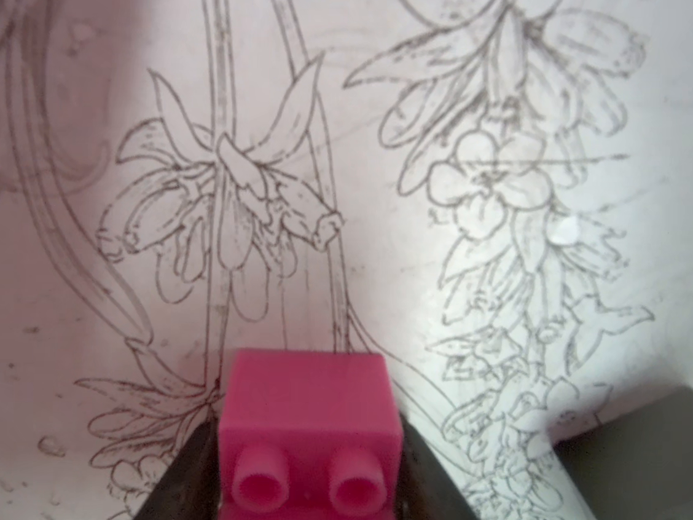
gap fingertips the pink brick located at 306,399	0.024 metres
